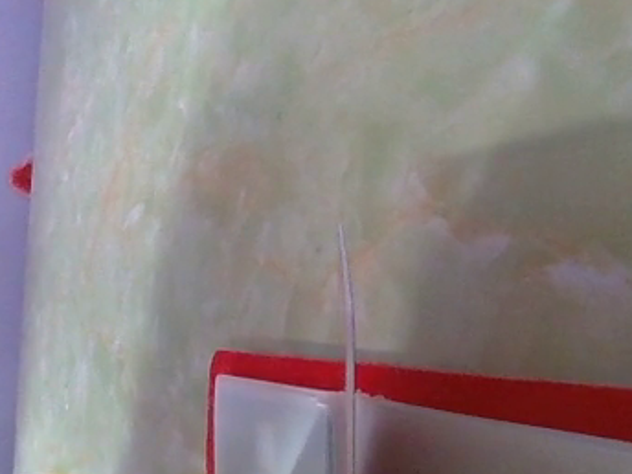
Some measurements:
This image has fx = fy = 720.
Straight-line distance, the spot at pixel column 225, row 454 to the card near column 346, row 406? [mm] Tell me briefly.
About 57mm, straight-line.

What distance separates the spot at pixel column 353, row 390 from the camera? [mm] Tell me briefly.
Approximately 139mm.

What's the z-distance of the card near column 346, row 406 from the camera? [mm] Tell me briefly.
Looks like 139mm.

